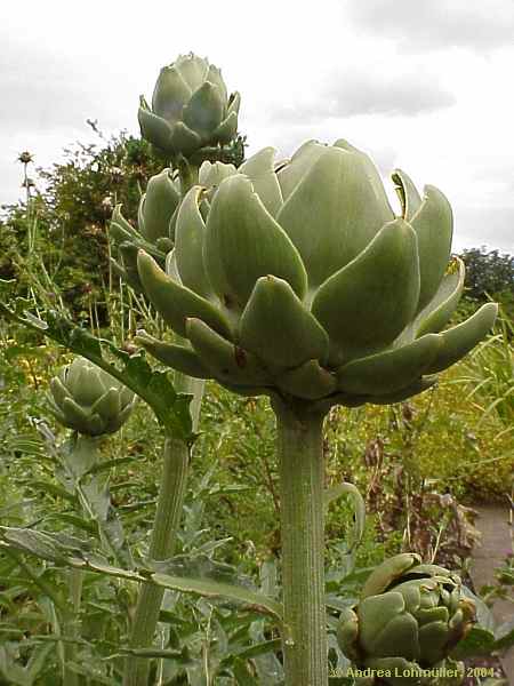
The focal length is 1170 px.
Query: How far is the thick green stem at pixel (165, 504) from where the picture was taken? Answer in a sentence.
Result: The estimated depth of the thick green stem at pixel (165, 504) from the camera is 587 millimeters.
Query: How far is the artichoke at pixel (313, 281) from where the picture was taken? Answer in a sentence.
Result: The estimated depth of the artichoke at pixel (313, 281) from the camera is 429 millimeters.
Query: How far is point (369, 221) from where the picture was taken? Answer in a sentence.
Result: The estimated depth of point (369, 221) from the camera is 426 millimeters.
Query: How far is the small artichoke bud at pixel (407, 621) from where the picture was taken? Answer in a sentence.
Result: The estimated depth of the small artichoke bud at pixel (407, 621) from the camera is 462 millimeters.
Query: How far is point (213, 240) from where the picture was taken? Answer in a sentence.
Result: The estimated depth of point (213, 240) from the camera is 431 millimeters.
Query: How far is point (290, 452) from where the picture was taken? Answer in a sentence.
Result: The estimated depth of point (290, 452) from the camera is 446 millimeters.
